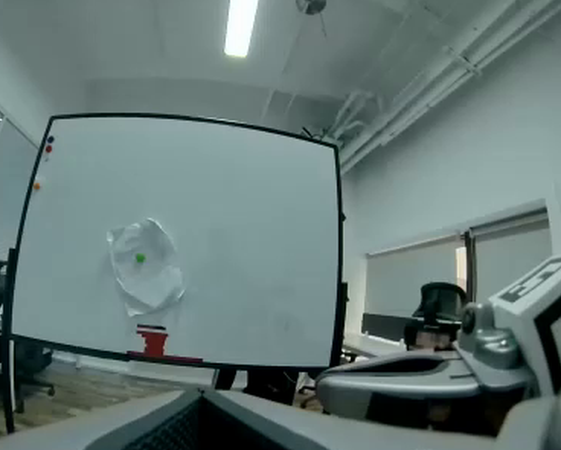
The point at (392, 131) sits 248.7 centimeters from the camera.
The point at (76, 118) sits 67.0 centimeters from the camera.
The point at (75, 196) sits 59.2 centimeters from the camera.
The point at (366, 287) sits 319.9 centimeters from the camera.
